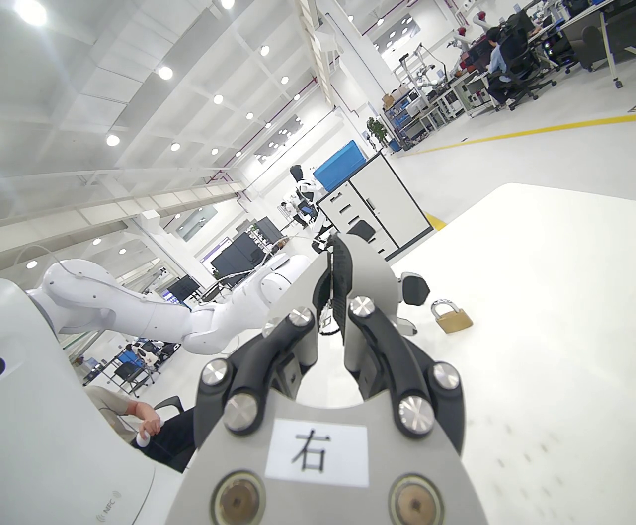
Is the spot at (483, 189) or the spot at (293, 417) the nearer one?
spot at (293, 417)
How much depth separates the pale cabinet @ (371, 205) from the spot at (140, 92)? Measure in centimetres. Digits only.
93
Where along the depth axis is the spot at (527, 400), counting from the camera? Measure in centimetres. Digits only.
23
